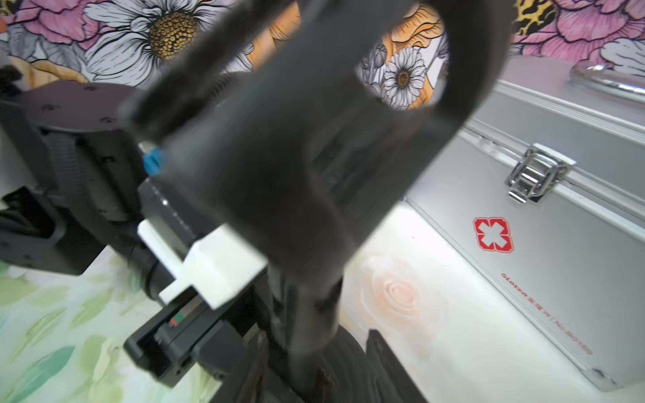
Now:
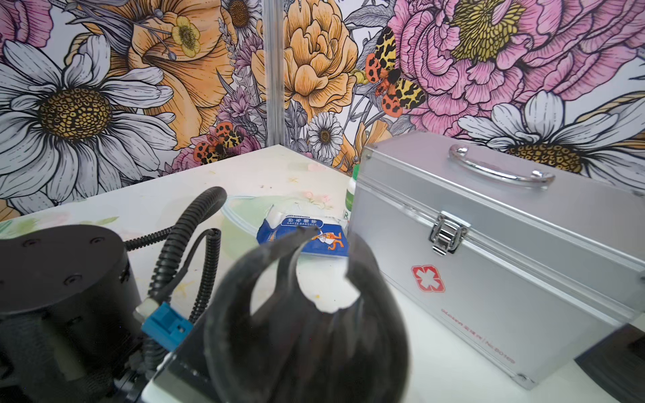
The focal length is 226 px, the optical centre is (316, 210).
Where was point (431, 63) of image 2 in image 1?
out of view
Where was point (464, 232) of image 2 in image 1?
[561, 172]
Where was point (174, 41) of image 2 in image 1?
out of view
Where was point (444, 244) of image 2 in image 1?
[526, 188]
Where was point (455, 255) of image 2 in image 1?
[538, 204]
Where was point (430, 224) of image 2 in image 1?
[513, 162]
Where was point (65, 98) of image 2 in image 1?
[167, 22]
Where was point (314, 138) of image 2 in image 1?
[391, 81]
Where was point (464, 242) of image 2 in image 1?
[557, 187]
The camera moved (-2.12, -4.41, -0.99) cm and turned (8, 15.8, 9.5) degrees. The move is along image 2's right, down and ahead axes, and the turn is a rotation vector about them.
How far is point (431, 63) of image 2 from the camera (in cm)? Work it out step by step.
Same point in image 1: out of view, so can't triangulate
Depth ≈ 40.7 cm
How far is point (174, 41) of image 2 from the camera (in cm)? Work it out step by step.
Same point in image 1: out of view, so can't triangulate
Depth ≈ 46.7 cm
